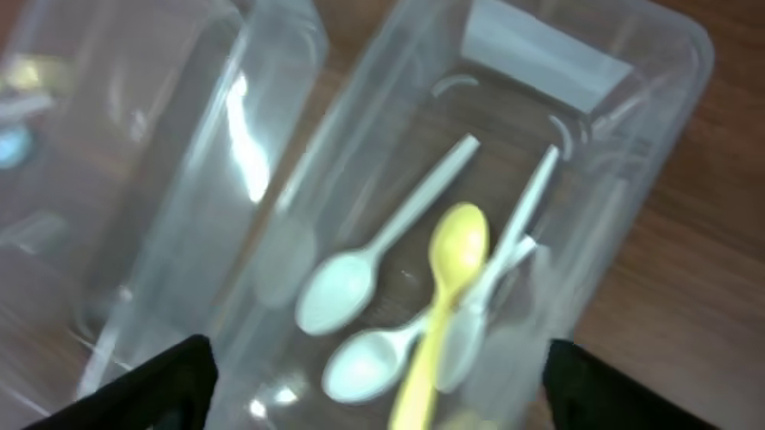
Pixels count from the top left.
**Tell me whether the yellow spoon at pixel [452, 269] sits left of the fingers. Write 1 for yes and 0 for no.**
0

**how far in front of the tool tip is the yellow spoon at pixel [452, 269], along the approach**
135 millimeters

**Give the horizontal offset in the image from the fingertips to the white spoon at pixel [347, 281].**
left: 22 millimeters

**Along the gripper's pointing direction, how far is the fingertip plane from the white spoon at pixel [347, 281]?**
140 millimeters

